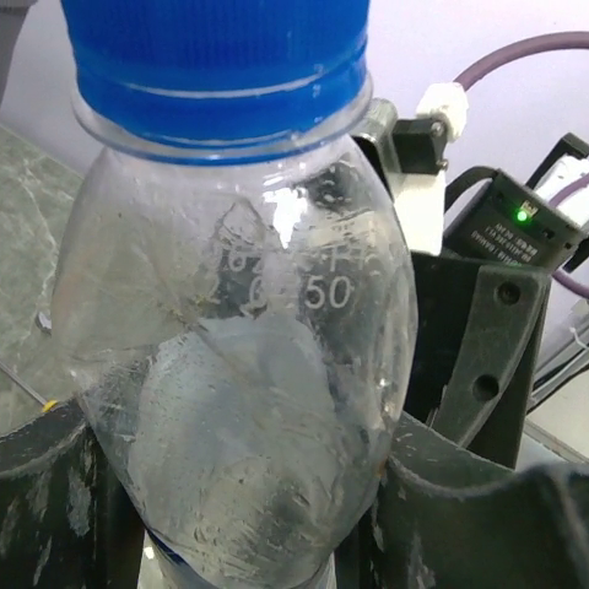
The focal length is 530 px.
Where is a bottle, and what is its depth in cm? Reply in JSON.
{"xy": [234, 313], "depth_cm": 7.3}
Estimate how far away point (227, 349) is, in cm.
7.4
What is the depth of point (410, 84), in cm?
64.8
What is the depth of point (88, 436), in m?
0.09
